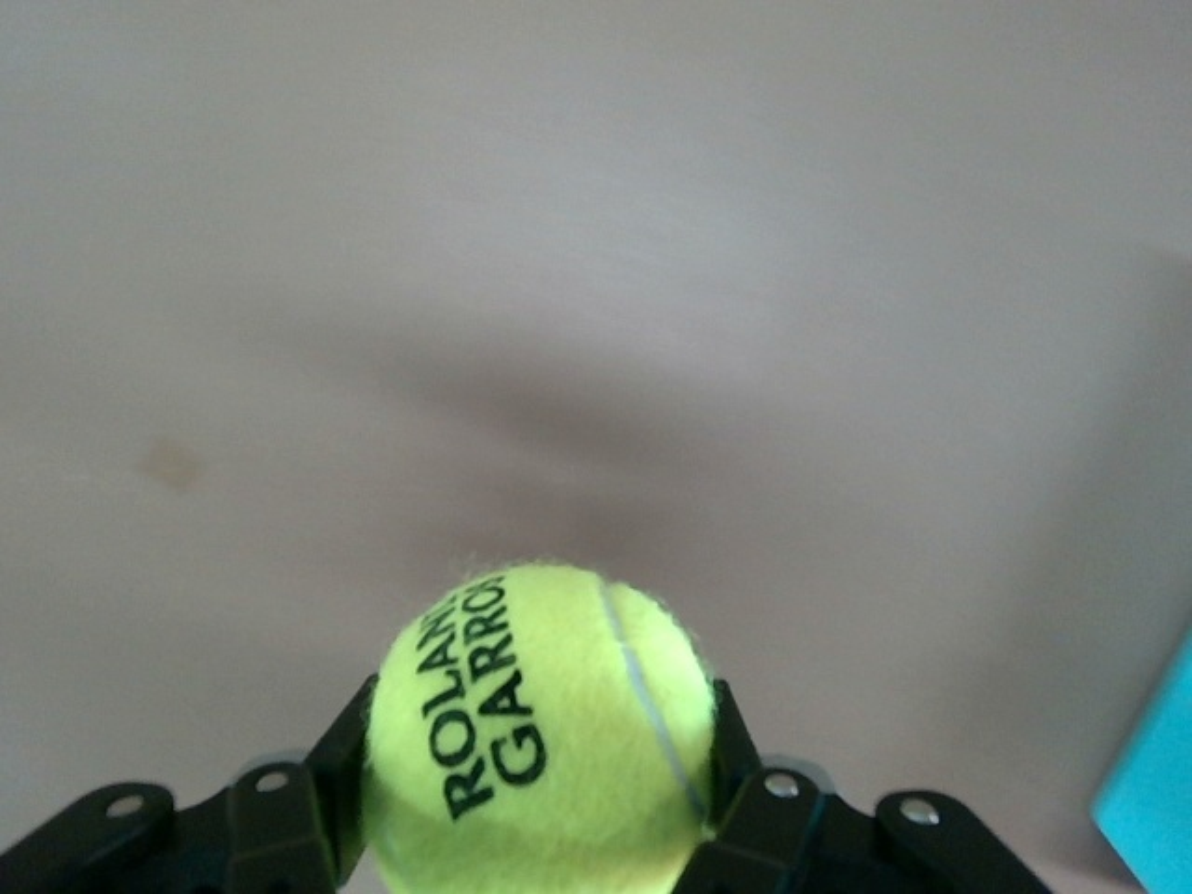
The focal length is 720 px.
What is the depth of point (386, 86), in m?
0.337
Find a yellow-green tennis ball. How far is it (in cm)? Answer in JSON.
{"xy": [544, 712], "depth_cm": 11.0}
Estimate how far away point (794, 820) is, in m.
0.104
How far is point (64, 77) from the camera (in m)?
0.335
